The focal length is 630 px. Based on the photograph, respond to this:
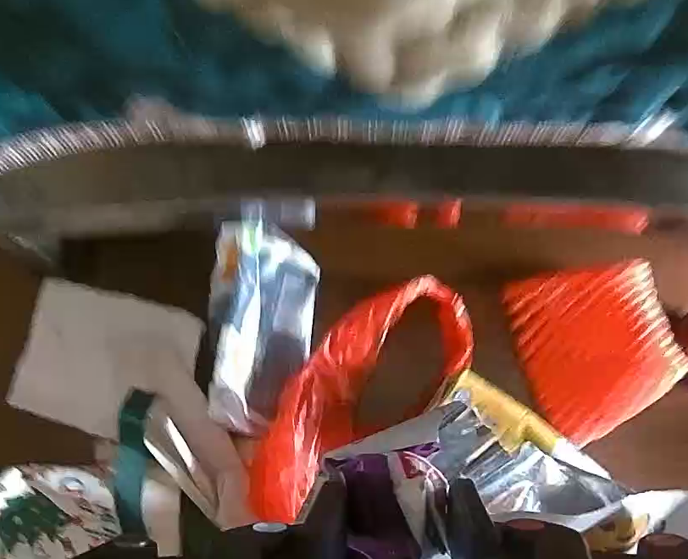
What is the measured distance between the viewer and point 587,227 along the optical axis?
35.0 cm

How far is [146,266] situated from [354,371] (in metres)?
0.14

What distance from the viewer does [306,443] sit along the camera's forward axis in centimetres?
30.0

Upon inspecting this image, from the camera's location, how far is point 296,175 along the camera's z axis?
25.7 centimetres

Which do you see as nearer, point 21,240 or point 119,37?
point 119,37

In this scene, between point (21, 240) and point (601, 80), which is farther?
point (21, 240)

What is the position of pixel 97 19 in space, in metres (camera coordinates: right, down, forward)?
(-0.046, -0.049, 0.106)

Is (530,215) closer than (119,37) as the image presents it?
No

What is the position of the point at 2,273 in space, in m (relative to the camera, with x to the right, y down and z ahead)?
(-0.232, -0.009, 0.389)

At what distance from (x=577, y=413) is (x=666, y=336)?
2.61 inches

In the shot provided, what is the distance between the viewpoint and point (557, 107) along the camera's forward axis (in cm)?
14.2

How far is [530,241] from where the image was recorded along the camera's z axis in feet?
1.15

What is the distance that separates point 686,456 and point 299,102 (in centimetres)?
31.7

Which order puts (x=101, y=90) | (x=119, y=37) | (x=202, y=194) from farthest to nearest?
(x=202, y=194)
(x=101, y=90)
(x=119, y=37)

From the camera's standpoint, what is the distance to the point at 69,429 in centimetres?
35.4

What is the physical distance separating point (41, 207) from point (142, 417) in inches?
4.77

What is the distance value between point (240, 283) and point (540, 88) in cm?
22.1

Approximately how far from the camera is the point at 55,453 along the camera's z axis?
355mm

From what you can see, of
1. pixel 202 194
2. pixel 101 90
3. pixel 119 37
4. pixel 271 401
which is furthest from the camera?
pixel 271 401

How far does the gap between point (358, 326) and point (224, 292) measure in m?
0.07

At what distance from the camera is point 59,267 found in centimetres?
36.5

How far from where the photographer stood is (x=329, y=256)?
35.9 centimetres

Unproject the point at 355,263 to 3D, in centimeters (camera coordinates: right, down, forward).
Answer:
(0.6, -0.9, 35.7)
